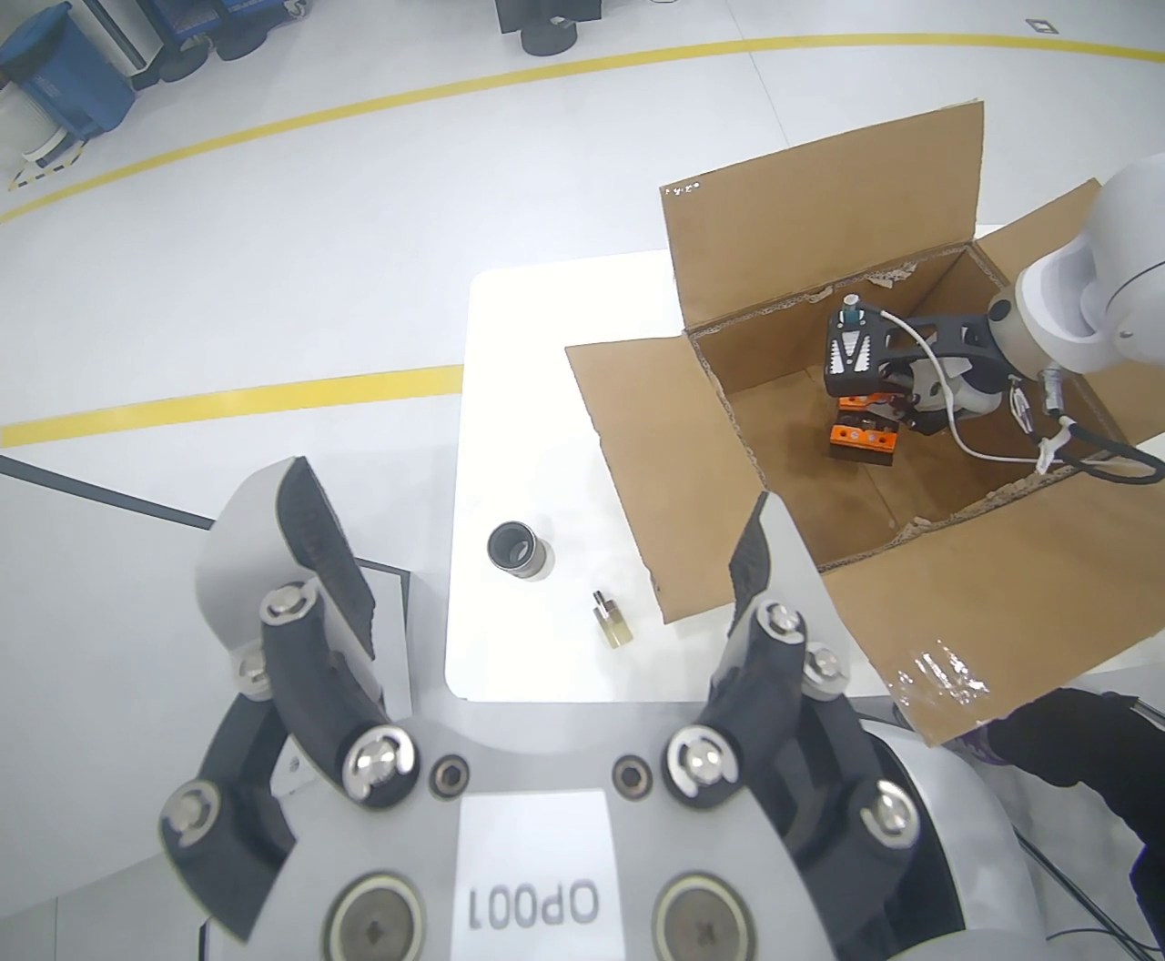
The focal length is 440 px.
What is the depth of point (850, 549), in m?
0.463
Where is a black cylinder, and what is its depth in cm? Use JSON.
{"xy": [516, 549], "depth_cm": 44.5}
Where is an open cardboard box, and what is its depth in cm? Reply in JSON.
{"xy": [937, 190], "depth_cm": 32.9}
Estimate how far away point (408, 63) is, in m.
1.952
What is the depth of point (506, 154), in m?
1.645
